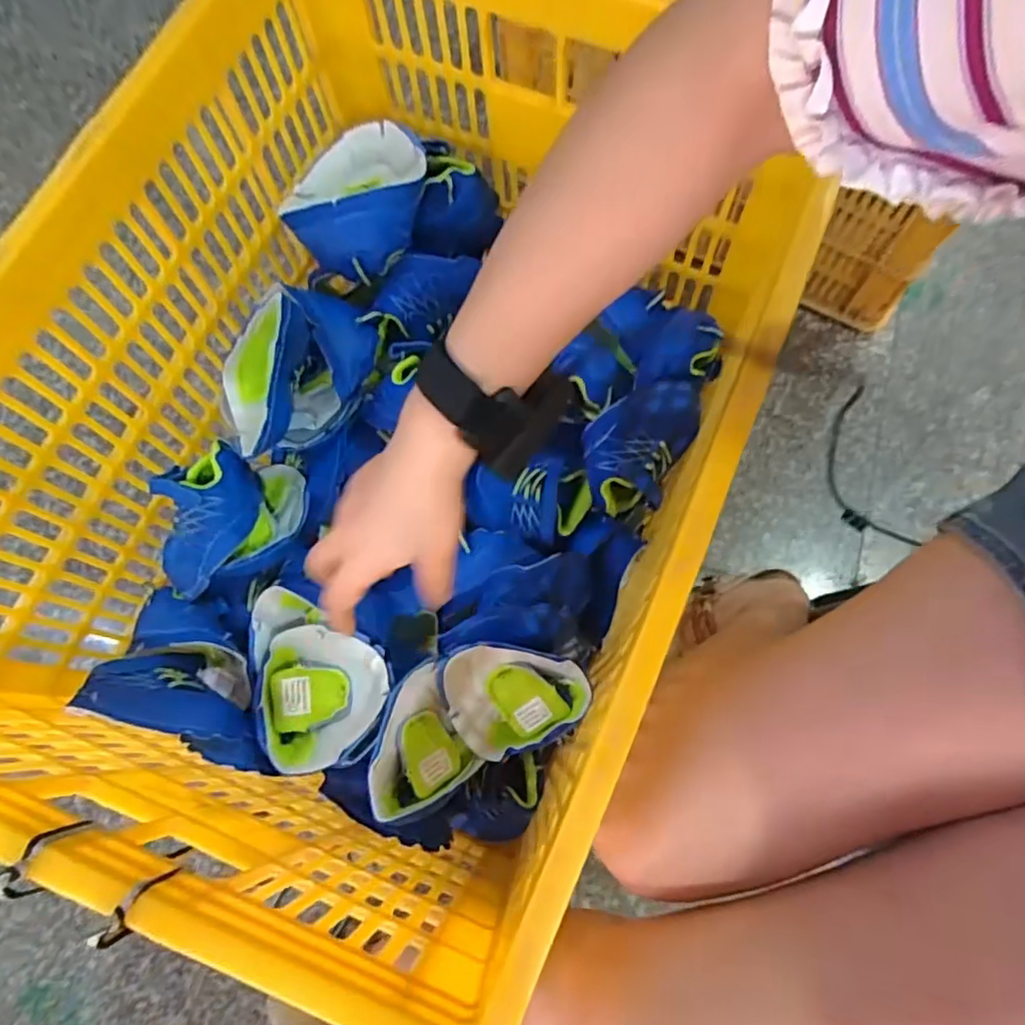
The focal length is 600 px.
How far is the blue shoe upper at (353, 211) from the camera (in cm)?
52.5
